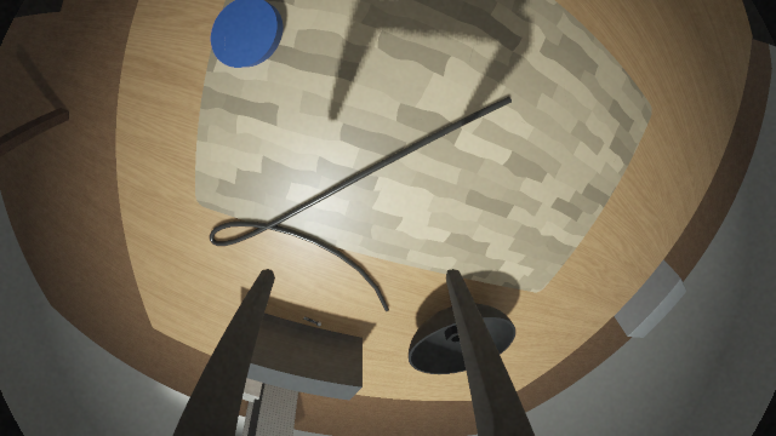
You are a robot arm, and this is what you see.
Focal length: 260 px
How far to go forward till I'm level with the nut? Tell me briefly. Approximately 3.3 inches.
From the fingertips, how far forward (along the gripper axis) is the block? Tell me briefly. 1.9 inches in the pointing direction.
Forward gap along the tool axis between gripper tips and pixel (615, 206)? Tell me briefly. 4.1 inches in the pointing direction.
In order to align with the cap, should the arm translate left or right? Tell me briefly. Left, I think.
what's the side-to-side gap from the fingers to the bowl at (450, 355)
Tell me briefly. Probably 4.0 inches to the right.
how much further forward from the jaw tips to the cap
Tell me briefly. 3.2 inches from the fingertips.
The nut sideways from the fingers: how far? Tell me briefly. 3.7 inches to the right, more or less.
